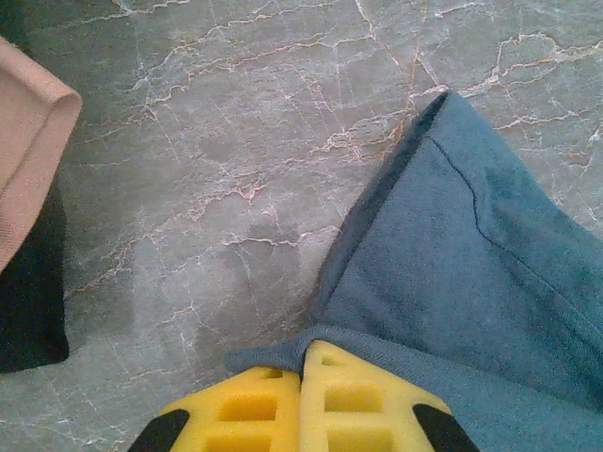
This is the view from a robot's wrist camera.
1. Less than 10 centimeters between the lens and point (477, 32)? Answer yes or no.
No
2. How much distance separates the camera from point (105, 233)?
14.8 centimeters
3. How far is point (483, 43) from me, looking through this camera?
16.8 centimeters
4. Quick one: depth of point (321, 187)?
15.7 centimeters
5. Point (153, 146) is how far from the camera?
15.2 centimeters
6. Need depth of point (308, 193) from the camera.
15.6 centimeters
